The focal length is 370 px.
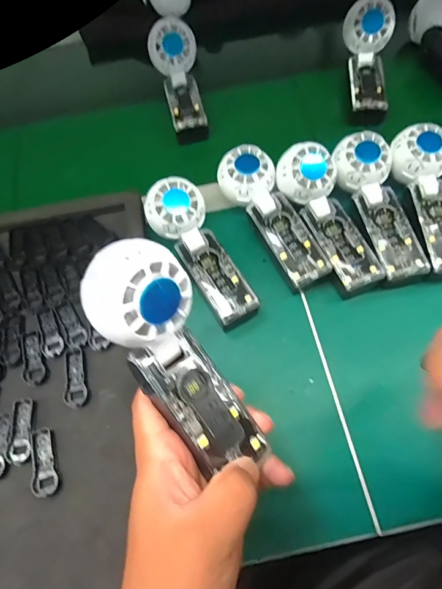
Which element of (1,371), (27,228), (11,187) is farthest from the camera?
(11,187)

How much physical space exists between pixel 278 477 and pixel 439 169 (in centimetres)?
36.1

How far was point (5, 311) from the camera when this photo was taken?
38.4 centimetres

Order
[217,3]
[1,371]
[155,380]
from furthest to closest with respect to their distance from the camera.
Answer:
1. [217,3]
2. [1,371]
3. [155,380]

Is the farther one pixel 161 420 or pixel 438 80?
pixel 438 80

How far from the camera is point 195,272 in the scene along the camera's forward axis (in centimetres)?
38.5

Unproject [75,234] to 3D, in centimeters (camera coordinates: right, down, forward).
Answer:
(-16.6, -6.8, 42.2)

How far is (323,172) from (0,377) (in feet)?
1.26

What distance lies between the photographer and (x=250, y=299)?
365 mm

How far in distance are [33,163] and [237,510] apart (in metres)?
0.59

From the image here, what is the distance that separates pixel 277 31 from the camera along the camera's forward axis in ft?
2.18

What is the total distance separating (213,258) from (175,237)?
0.165 ft

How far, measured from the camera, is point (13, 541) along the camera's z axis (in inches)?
11.88

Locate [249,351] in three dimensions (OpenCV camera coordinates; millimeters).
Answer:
(29, 57, 369)

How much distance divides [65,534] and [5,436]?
10.1cm

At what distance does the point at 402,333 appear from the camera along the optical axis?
0.37 m

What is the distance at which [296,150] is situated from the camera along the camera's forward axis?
390mm

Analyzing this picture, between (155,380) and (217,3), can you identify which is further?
(217,3)

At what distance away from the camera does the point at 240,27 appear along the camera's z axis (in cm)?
65.4

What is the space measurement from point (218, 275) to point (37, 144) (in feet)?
1.39

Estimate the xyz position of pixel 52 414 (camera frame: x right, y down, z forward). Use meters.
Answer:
(-0.156, 0.112, 0.341)

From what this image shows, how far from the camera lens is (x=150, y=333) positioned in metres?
0.21
